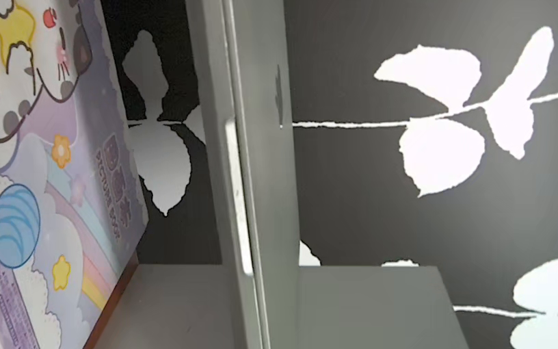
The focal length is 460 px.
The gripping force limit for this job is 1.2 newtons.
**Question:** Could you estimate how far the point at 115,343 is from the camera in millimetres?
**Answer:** Roughly 314 mm.

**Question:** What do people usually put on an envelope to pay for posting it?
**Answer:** A postage stamp

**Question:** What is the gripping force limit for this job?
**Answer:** 1.2 newtons

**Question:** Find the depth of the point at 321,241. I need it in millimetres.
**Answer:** Roughly 538 mm.

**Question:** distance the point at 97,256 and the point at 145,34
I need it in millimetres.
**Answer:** Roughly 249 mm.

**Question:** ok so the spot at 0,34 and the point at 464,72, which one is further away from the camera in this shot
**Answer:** The point at 464,72.

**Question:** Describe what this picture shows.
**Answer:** A pastel cartoon-printed item stands at the left beside a grey bar and flat grey panels, with a dark surface patterned with white leaves behind them.

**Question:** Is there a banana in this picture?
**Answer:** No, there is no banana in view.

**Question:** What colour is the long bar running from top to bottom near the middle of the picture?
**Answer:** Grey

